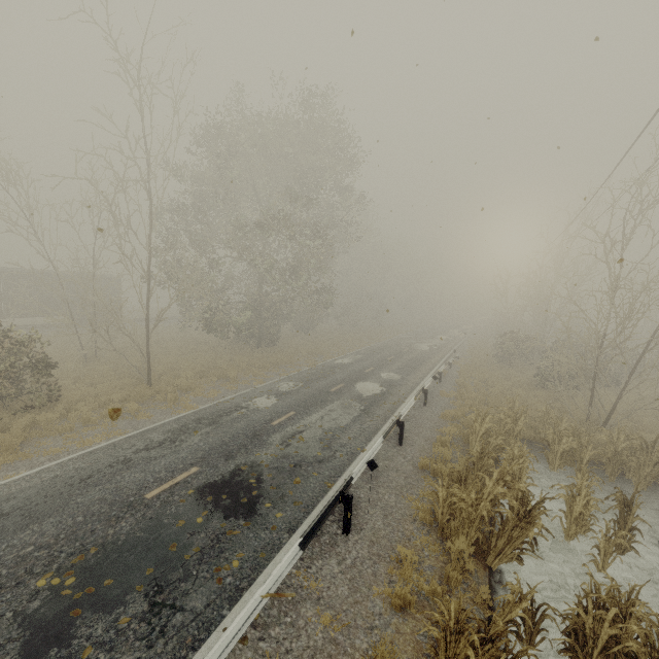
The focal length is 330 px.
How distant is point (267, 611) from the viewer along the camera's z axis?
18.1 ft

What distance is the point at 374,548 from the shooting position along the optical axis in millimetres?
7082

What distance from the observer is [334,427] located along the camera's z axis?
12.5m

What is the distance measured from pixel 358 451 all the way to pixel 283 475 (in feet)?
9.42

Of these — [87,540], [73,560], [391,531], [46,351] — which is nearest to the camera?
[73,560]

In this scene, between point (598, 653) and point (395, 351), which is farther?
point (395, 351)

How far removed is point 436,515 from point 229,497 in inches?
203

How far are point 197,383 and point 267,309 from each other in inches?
396

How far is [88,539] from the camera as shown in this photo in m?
6.46

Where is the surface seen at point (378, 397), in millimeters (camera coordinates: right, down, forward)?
(2445, 3422, 16469)

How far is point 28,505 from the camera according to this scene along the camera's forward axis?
7.35 metres

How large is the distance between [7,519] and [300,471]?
642 centimetres

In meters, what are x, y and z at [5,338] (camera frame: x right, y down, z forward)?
(-11.48, 0.31, 11.68)

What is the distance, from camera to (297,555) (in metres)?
5.87

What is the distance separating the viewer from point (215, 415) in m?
13.0

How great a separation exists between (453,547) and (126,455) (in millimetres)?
9008

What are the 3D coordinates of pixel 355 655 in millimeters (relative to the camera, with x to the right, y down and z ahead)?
(397, 4922, 4977)

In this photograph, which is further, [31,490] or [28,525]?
[31,490]

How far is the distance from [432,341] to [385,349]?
1016cm

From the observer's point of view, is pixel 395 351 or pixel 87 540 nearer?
pixel 87 540

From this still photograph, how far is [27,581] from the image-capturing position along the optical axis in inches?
217

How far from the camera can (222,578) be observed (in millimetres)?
5902

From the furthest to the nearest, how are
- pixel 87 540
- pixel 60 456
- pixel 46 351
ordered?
pixel 46 351 > pixel 60 456 > pixel 87 540
